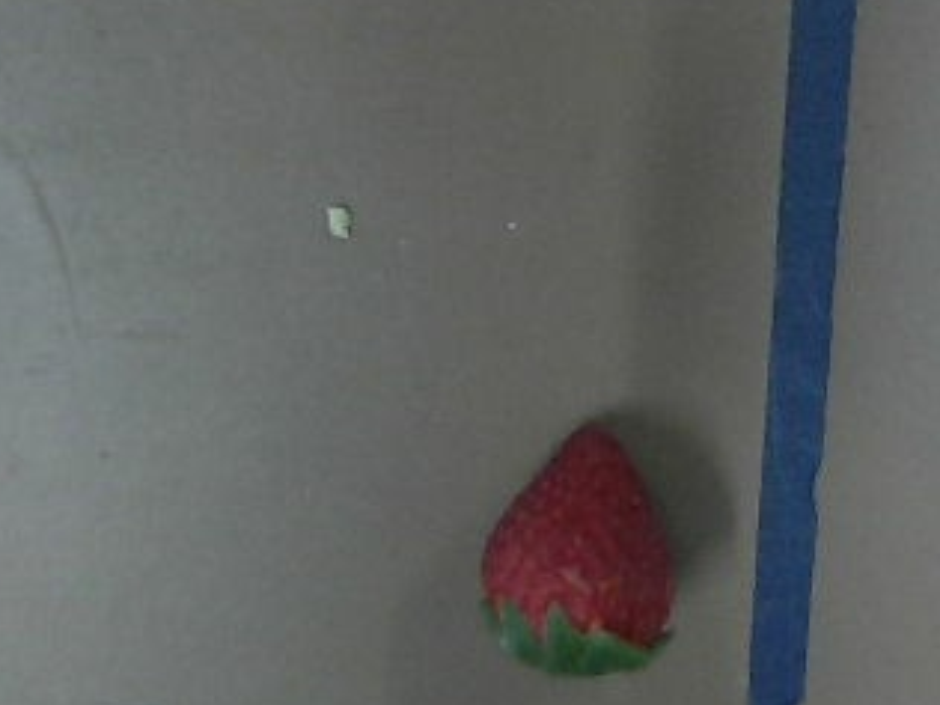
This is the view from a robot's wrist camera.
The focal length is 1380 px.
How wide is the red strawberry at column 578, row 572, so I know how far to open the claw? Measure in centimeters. 2.8 centimeters
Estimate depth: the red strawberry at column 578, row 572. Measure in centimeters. Around 20.4 centimeters.
